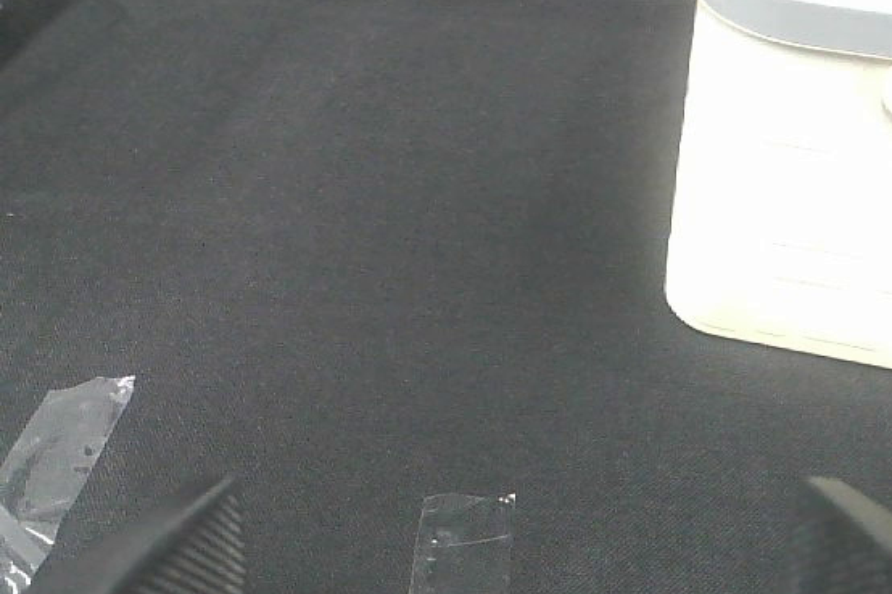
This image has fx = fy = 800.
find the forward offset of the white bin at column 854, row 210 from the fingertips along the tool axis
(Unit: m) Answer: 0.241 meters forward.
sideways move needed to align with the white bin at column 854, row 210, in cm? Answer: Estimate: 15.1 centimeters to the right.
